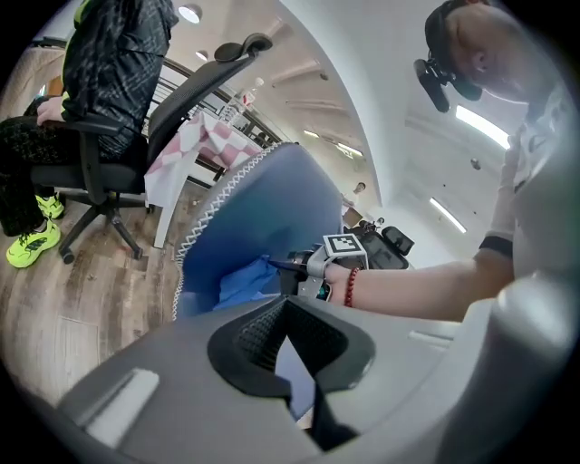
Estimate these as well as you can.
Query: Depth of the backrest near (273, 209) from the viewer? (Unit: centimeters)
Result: around 23.9 centimeters
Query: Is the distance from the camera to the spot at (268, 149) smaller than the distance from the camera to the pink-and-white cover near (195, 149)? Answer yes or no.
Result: yes
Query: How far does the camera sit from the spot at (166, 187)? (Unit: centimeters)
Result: around 41.7 centimeters
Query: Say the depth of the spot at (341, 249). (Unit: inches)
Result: around 8.9 inches
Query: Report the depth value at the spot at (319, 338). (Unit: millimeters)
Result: around 69 millimeters
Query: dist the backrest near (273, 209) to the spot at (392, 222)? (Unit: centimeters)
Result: around 506.1 centimeters
